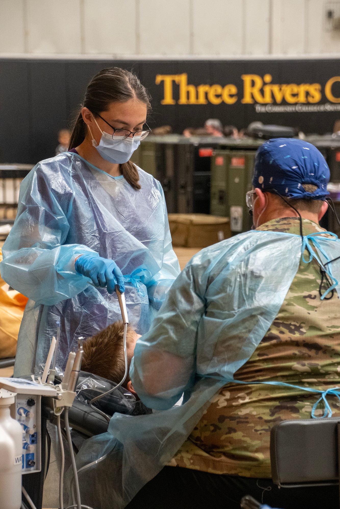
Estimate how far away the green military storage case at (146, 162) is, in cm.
1272.9
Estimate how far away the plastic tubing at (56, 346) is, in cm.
383.4
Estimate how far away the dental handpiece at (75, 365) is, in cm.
340.2
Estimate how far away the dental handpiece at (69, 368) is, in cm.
341.4
